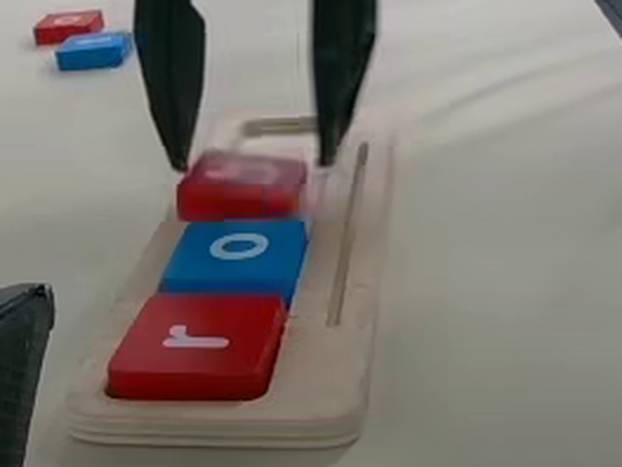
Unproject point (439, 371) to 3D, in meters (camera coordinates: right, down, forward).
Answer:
(0.027, 0.030, 0.198)

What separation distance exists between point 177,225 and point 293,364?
7.5 cm

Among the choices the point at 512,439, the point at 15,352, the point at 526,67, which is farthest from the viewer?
the point at 526,67

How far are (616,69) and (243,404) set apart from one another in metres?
0.254

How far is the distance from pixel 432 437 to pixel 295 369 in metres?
0.031

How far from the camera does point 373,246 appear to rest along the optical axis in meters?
0.231

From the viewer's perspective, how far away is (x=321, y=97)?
9.82 inches

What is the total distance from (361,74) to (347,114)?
11mm

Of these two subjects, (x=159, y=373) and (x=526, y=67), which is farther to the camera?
(x=526, y=67)

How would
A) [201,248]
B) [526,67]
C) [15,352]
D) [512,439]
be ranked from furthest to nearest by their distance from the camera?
[526,67]
[201,248]
[512,439]
[15,352]

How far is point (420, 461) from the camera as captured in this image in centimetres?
17.4

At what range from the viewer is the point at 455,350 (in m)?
0.205

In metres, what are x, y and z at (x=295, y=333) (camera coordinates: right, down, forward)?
(-0.003, 0.022, 0.199)

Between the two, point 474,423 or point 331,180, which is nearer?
point 474,423

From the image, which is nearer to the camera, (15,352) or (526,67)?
(15,352)

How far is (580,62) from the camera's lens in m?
0.380

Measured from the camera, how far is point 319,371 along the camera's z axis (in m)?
0.186

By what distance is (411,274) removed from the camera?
0.772 feet

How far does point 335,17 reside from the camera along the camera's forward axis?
250mm

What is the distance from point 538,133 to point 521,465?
0.167m

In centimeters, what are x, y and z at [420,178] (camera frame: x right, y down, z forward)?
(3.3, -1.7, 28.1)

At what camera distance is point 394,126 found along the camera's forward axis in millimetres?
325

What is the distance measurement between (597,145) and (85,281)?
0.553 ft
